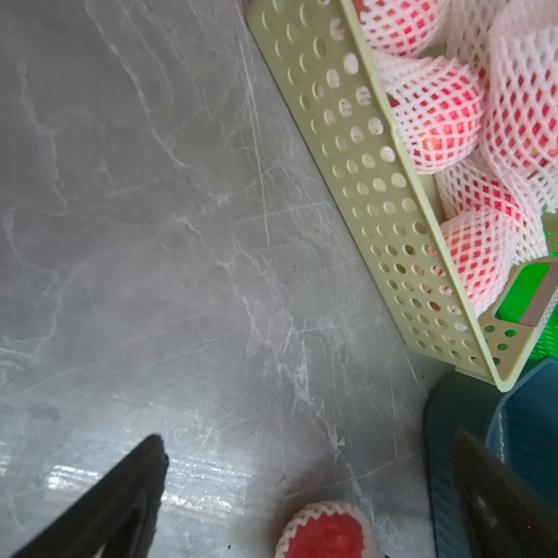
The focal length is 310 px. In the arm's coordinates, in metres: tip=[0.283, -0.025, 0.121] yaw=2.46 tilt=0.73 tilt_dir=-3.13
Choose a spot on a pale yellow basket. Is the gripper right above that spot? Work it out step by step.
Pale yellow basket: at (309, 37)
Going straight down, the gripper lands at: (207, 361)
Error right in the image ~ 0.040 m
Error up in the image ~ 0.162 m
Image right, in the arm's axes = (cos(yaw), sin(yaw)) = (cos(2.46), sin(2.46)) = (-0.777, 0.630)
Image up, in the arm's axes = (-sin(yaw), cos(yaw)) = (-0.630, -0.777)
Move = error right * image right + error up * image up = 0.040 * (-0.777, 0.630) + 0.162 * (-0.630, -0.777) = (-0.133, -0.101) m
Target = tip + move = (0.283, -0.025) + (-0.133, -0.101) = (0.150, -0.126) m
Length of the move = sqrt((-0.133)**2 + (-0.101)**2) = 0.167 m
Lined up (within 0.02 m)? 0.167 >= 0.02, so no
